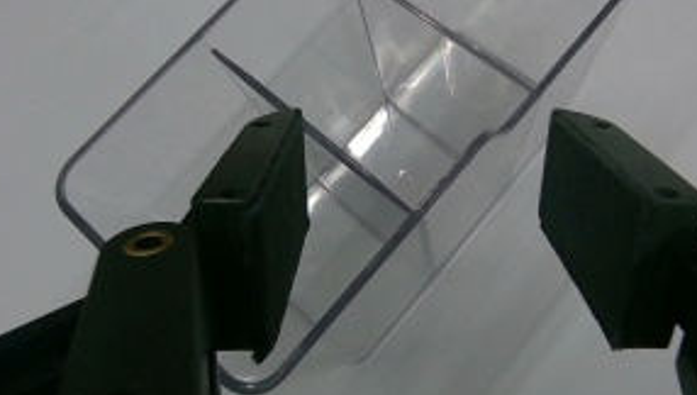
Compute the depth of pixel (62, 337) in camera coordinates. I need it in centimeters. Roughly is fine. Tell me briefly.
Around 7 cm.

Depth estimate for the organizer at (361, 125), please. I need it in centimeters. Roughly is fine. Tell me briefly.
I'd say 22 cm.

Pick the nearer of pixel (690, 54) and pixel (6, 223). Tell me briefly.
Pixel (690, 54).

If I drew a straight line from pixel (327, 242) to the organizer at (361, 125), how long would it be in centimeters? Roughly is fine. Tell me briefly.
Just about 5 cm.

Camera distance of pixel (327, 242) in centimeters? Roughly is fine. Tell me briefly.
Estimated at 20 cm.

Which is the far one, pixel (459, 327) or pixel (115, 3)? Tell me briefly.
Pixel (115, 3) is further away.

